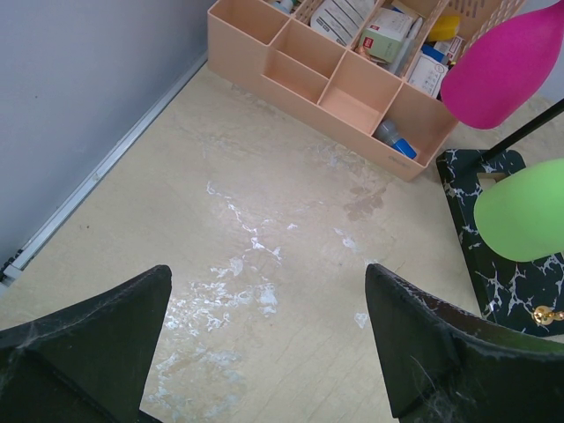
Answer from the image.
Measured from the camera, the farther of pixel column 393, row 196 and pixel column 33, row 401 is pixel column 393, row 196.
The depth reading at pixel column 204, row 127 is 0.443 metres.
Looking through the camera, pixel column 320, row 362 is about 0.367 metres away.
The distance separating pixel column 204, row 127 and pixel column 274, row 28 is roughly 0.155 metres.
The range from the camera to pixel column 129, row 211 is 0.385 metres.
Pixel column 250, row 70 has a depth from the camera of 0.439 metres.
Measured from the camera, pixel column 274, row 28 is 0.438 metres away.
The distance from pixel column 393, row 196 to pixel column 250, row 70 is 0.251 metres.
